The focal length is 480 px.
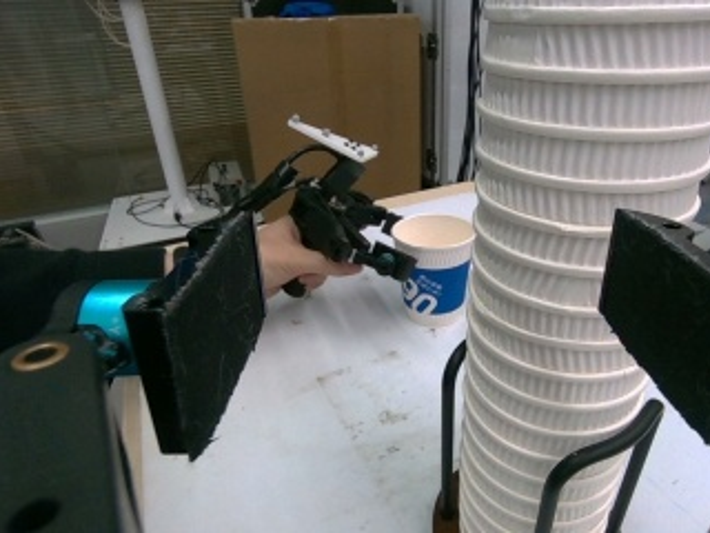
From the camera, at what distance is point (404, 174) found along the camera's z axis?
2.217 m

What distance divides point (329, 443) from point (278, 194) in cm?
23.8

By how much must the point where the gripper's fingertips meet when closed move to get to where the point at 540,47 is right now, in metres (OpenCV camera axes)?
(0.033, -0.066, 0.017)

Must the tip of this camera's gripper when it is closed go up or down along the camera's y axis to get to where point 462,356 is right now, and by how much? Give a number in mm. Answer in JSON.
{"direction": "down", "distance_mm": 38}

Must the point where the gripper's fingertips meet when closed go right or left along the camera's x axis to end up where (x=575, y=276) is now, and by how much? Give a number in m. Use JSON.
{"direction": "right", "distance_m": 0.053}

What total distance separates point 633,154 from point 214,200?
2.197 m

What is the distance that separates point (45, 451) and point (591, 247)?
5.58 inches

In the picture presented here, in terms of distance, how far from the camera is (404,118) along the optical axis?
2.119 metres

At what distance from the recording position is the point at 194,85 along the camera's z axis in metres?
2.238

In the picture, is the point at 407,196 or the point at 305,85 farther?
the point at 305,85

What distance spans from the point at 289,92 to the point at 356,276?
145.5 cm

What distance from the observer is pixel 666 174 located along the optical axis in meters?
0.132

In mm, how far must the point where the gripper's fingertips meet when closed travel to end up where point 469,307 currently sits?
96

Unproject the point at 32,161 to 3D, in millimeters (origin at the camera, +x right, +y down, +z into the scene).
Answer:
(-1382, -454, 2181)

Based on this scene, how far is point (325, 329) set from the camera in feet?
1.570

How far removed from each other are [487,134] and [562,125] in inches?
1.23

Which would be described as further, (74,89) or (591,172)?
(74,89)

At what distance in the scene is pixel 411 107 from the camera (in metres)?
2.111

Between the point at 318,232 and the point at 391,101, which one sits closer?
the point at 318,232

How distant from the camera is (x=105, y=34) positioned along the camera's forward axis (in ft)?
6.858

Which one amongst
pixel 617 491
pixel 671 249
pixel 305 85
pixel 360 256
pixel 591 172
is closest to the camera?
pixel 671 249

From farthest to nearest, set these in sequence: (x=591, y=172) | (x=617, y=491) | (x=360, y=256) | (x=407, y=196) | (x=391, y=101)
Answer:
(x=391, y=101) > (x=407, y=196) > (x=360, y=256) > (x=617, y=491) > (x=591, y=172)

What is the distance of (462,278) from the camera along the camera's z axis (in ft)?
1.450

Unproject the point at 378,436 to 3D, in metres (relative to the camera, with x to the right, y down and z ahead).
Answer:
(0.018, 0.125, 0.354)

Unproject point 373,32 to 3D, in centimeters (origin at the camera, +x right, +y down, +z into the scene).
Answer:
(7.7, -93.0, 190.8)

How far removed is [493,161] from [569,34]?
1.75 inches

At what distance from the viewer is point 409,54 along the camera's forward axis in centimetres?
201.7
